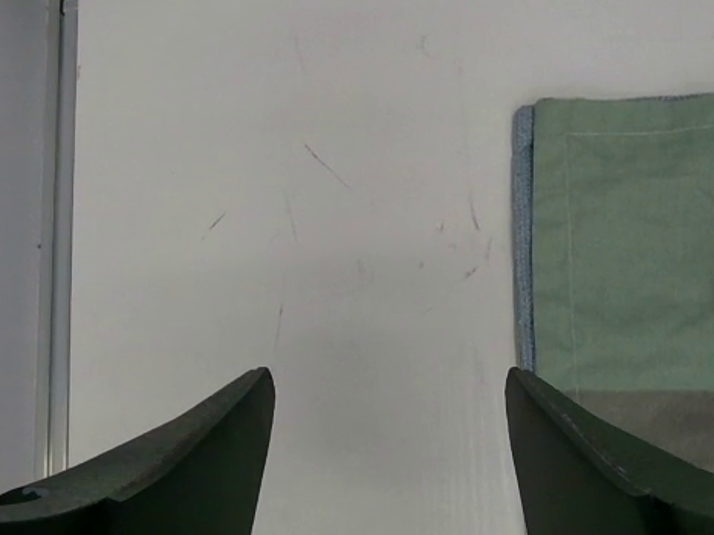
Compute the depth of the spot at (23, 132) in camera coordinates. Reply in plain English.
Looks like 46.5 centimetres.
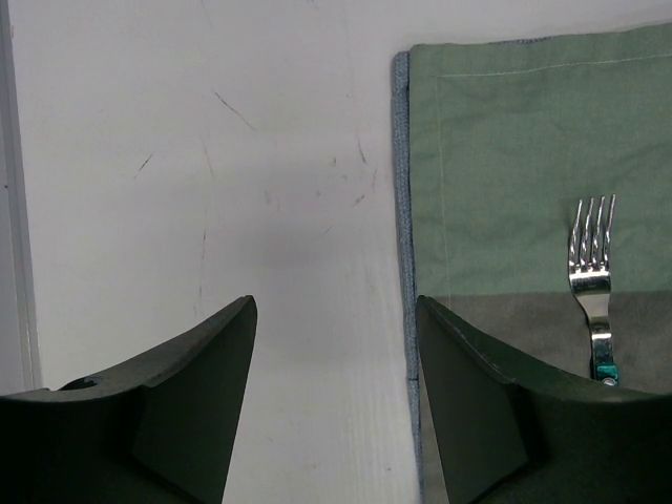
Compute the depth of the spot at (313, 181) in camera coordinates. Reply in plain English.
Looks like 28.1 centimetres.
